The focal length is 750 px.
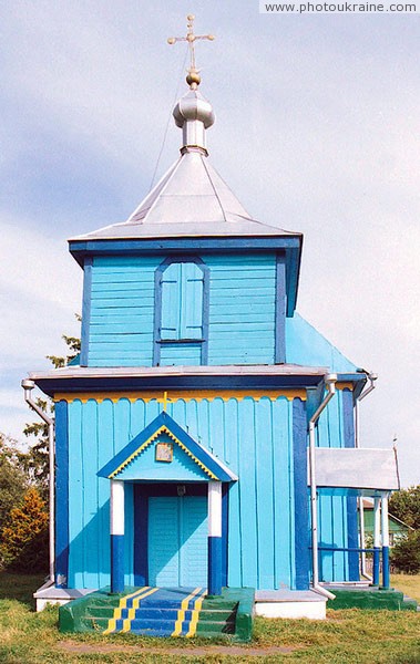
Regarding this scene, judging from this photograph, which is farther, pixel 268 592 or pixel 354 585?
pixel 354 585

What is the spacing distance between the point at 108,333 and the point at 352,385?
16.9 ft

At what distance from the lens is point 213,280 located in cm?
1280

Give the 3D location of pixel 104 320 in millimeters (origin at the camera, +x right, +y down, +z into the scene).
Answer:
(-1787, -198, 12750)

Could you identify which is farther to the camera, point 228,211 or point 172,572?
point 228,211

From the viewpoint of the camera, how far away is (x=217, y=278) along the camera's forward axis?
42.0 ft

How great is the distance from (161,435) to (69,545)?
100 inches

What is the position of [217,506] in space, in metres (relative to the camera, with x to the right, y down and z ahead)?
(0.11, 2.43, 10.45)

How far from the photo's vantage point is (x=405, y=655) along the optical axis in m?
8.52

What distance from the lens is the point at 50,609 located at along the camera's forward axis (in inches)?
433

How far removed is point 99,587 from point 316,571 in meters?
3.35

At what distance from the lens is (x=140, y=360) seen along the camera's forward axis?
12.5 m

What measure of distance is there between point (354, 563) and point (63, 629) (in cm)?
631

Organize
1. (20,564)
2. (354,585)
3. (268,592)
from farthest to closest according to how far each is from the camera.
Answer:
(20,564)
(354,585)
(268,592)

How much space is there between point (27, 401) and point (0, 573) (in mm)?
9566

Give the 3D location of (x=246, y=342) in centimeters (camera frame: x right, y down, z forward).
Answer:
(60, 17, 1233)

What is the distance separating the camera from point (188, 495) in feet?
39.2

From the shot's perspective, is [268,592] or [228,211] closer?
[268,592]

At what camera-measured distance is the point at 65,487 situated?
11.8m

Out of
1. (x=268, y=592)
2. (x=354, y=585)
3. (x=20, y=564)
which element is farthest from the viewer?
(x=20, y=564)

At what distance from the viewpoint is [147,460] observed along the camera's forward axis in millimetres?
10680

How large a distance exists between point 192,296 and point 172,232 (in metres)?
1.18

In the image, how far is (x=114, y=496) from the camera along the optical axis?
35.2 feet
